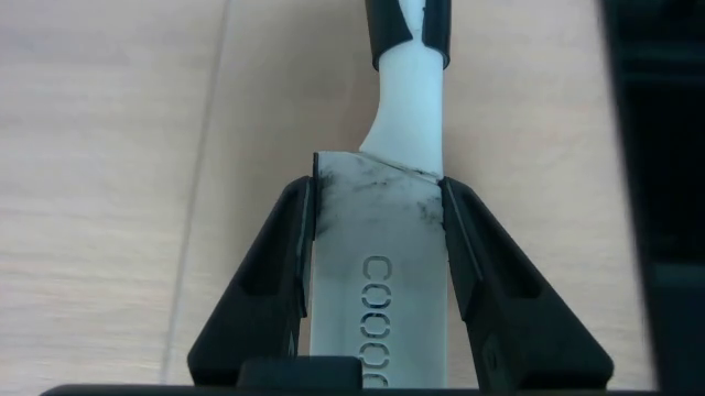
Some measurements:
Operator: Is the point at (616, 334) more distant from the camera than 9 centimetres? (Y/N)
Robot: Y.
Operator: What's farther from the viewpoint: the point at (560, 68) or the point at (586, 261)?
Robot: My answer is the point at (560, 68).
Operator: Could you estimate how far the point at (595, 47) is from the camera? Measure in centimetres. A rough figure will do.
Robot: Looks like 16 centimetres.
Operator: Please estimate how far the point at (616, 334) lies from the point at (560, 68). Measure in centimetres. A rough figure will do.
Robot: 11 centimetres
Operator: I'd like the distance from the camera to the point at (35, 309). Measure in centimetres. A rough figure will do.
Robot: The depth is 14 centimetres.
